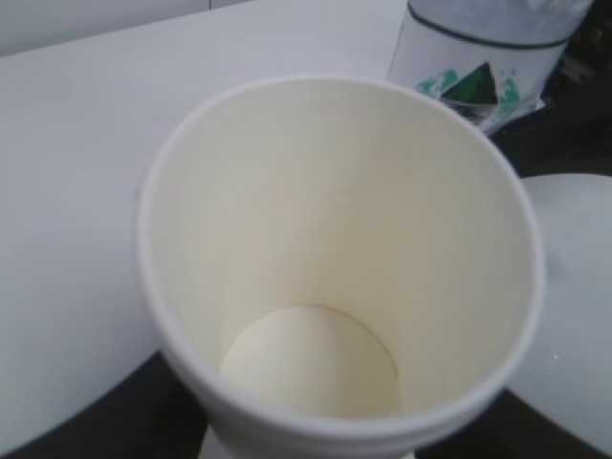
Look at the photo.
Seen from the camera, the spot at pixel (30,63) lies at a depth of 32.1 cm.
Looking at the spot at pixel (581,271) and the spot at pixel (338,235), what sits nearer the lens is the spot at pixel (338,235).
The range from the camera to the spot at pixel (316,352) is 14.4 cm.
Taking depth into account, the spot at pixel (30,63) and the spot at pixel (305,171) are 29.5 cm apart.
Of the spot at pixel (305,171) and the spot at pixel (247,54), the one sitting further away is the spot at pixel (247,54).
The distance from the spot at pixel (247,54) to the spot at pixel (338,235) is 33.4 cm.
